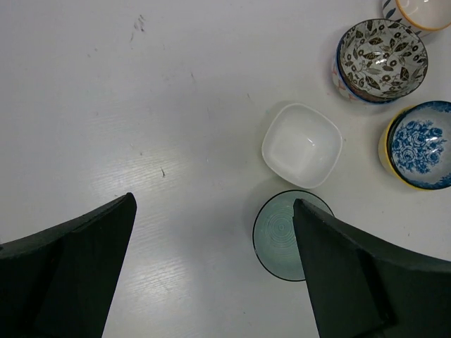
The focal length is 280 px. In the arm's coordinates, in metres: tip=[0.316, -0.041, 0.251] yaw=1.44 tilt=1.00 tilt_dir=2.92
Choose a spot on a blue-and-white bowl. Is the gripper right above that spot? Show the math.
Blue-and-white bowl: pixel (418, 140)
Going straight down, the gripper lands at: (196, 203)
Offset right in the image ≈ 0.328 m
Offset up in the image ≈ 0.098 m
Image right, in the arm's axes = (cos(yaw), sin(yaw)) = (cos(1.44), sin(1.44)) = (0.130, 0.991)
Image up, in the arm's axes = (-sin(yaw), cos(yaw)) = (-0.991, 0.130)
Move = offset right × image right + offset up × image up = 0.328 × (0.130, 0.991) + 0.098 × (-0.991, 0.130) = (-0.054, 0.338) m
Goal = tip + move = (0.316, -0.041) + (-0.054, 0.338) = (0.262, 0.297) m
Distance to move = √((-0.054)² + 0.338²) = 0.342 m
Lined up (within 0.02 m)? 0.342 ≥ 0.02, so no
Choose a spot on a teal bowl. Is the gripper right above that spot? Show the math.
Teal bowl: pixel (273, 234)
Going straight down, the gripper lands at: (196, 203)
Offset right in the image ≈ 0.097 m
Offset up in the image ≈ -0.038 m
Image right, in the arm's axes = (cos(yaw), sin(yaw)) = (cos(1.44), sin(1.44)) = (0.130, 0.991)
Image up, in the arm's axes = (-sin(yaw), cos(yaw)) = (-0.991, 0.130)
Move = offset right × image right + offset up × image up = 0.097 × (0.130, 0.991) + (-0.038) × (-0.991, 0.130) = (0.050, 0.091) m
Goal = tip + move = (0.316, -0.041) + (0.050, 0.091) = (0.366, 0.050) m
Distance to move = √(0.050² + 0.091²) = 0.104 m
Lined up (within 0.02 m)? 0.104 ≥ 0.02, so no
